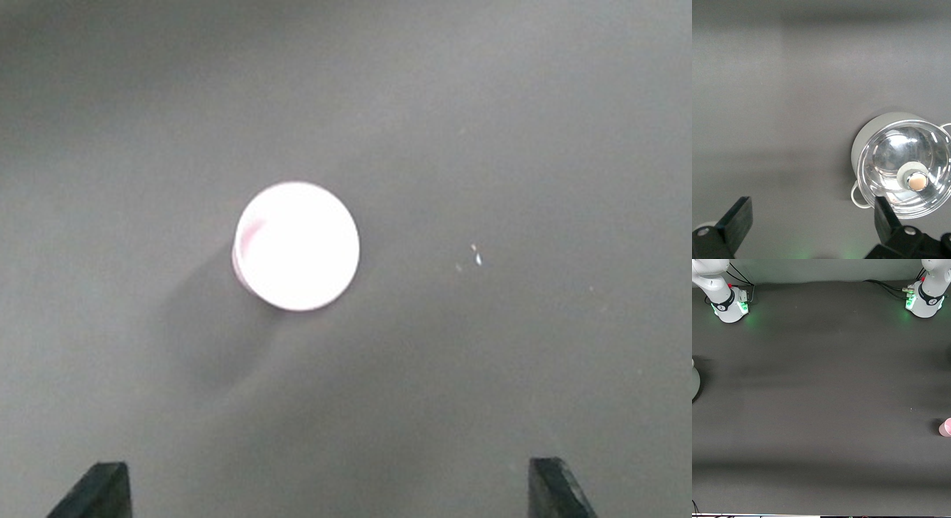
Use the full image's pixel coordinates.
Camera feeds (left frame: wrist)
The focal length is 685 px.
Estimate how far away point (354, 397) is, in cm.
50.1
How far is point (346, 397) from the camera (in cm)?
49.9
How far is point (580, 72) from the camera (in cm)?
60.2
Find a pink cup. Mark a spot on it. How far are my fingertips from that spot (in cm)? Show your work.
Where the fingertips would meet: pixel (332, 505), depth ≈ 16.4 cm
Pink cup: pixel (297, 246), depth ≈ 42.0 cm
Ahead = object depth − fingertip depth = 42.0 − 16.4 = 25.6 cm
Right of the fingertips ≈ -3.8 cm
Down from the fingertips ≈ -6.3 cm
Straight-line distance = √(ahead² + right² + down²) = √(25.6² + (-3.8)² + (-6.3)²) = 26.6 cm
